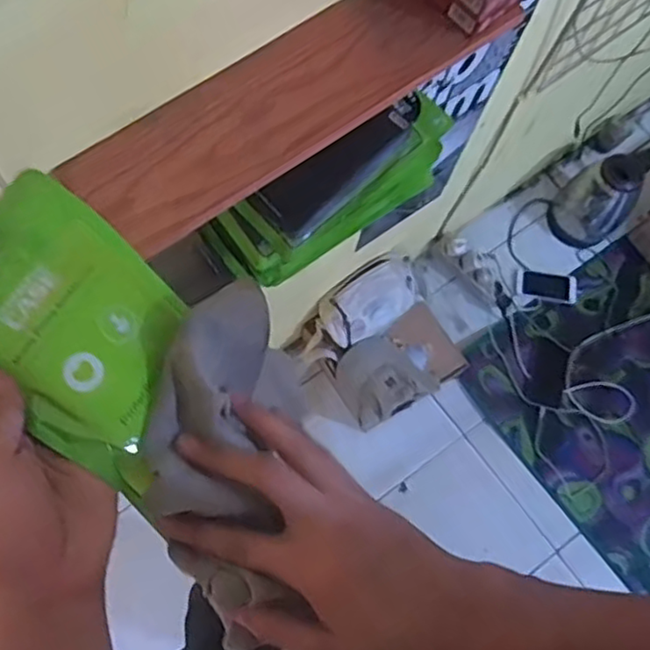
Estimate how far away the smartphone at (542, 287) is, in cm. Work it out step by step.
Edge pixels: (516, 283), (577, 291)
Physical size parallel to the image plane ~ 14.5 cm
Size in the image = sqrt((577 - 516)**2 + (291 - 283)**2) = 62 px
Focal length ~ 660 px
Depth = focal length * physical size / size in the image = 660 * 14.5 / 62 = 154.4 cm
